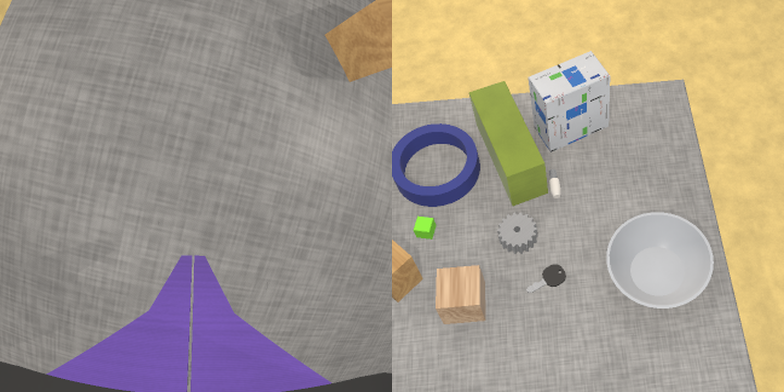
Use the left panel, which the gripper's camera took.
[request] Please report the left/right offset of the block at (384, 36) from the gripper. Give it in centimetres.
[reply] 9.9 centimetres to the right.
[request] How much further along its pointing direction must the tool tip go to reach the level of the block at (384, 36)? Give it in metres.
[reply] 0.041 metres.
